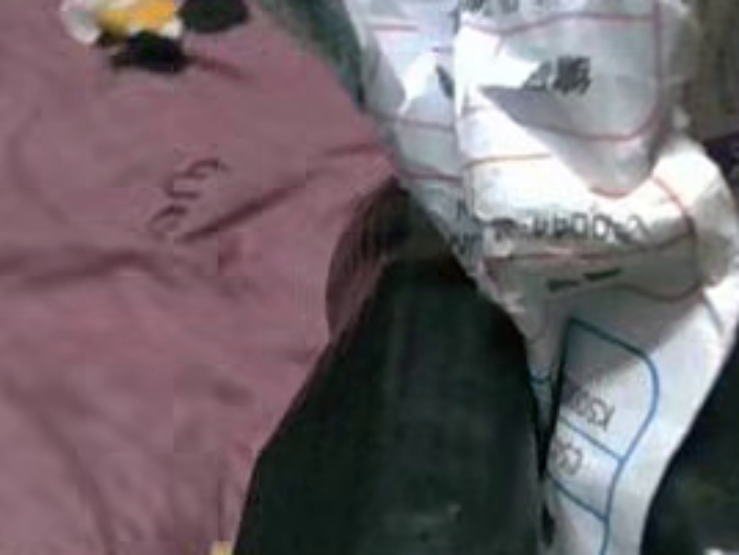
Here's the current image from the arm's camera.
Query: what's the real distance the spot at [75, 385] to the spot at [646, 241]
(in mm)
Result: 460
Query: Please compute the straight-line distance between the spot at [395, 553] and the spot at [238, 357]. (in mm)
Result: 456
Query: Estimate the distance that separates the spot at [241, 277] and the spot at [646, 426]. (in mm)
Result: 488
Query: Report the depth value at the spot at [395, 553]. (in mm)
Result: 56
